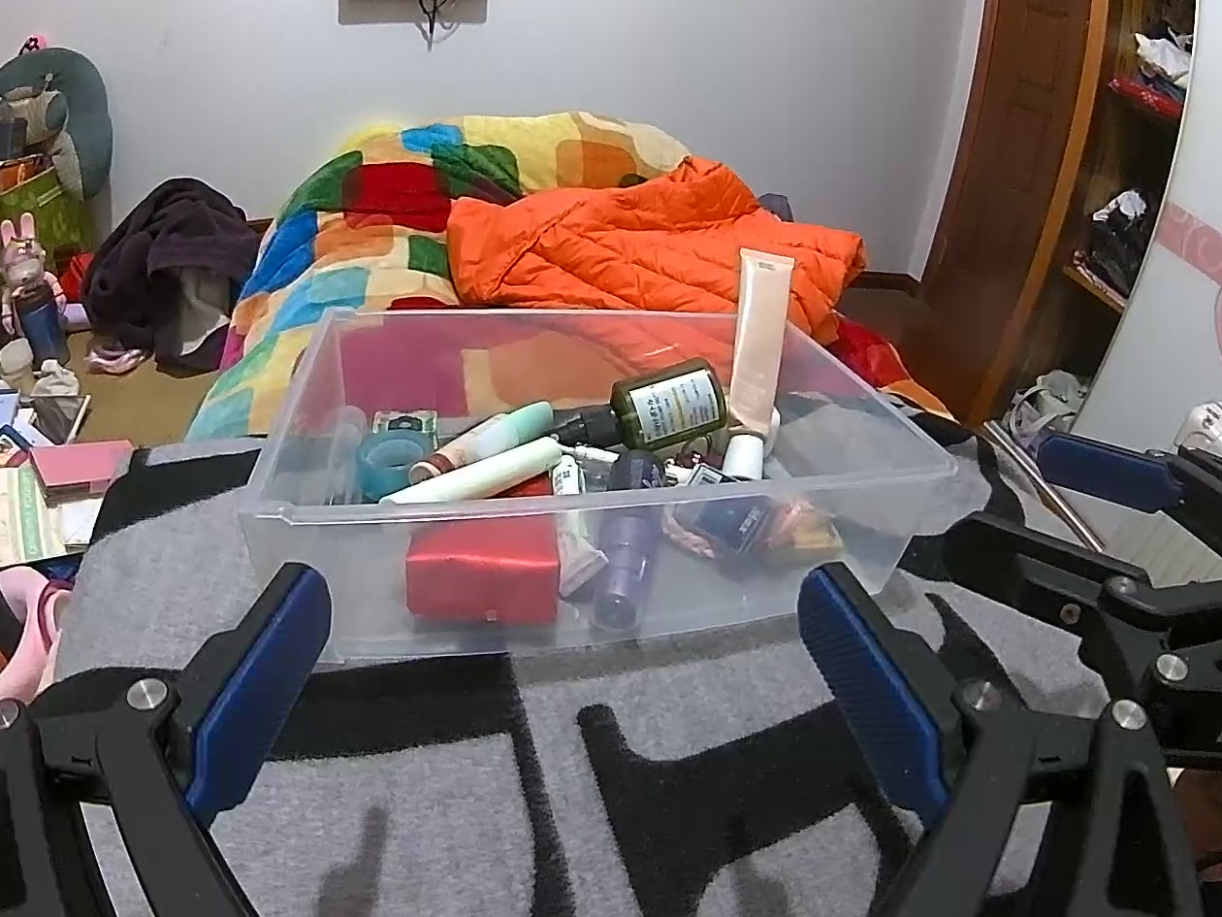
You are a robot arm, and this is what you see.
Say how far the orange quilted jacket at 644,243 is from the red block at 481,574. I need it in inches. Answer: Somewhere around 21.2 inches.
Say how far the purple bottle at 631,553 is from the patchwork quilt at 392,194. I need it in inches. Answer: Somewhere around 29.8 inches.
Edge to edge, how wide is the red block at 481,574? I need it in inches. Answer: 1.9 inches, roughly.
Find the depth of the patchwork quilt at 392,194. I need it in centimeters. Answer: 79.8 centimeters.
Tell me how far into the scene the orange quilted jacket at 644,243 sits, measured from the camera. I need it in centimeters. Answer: I'd estimate 64.8 centimeters.
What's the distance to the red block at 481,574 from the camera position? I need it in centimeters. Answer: Its depth is about 17.4 centimeters.
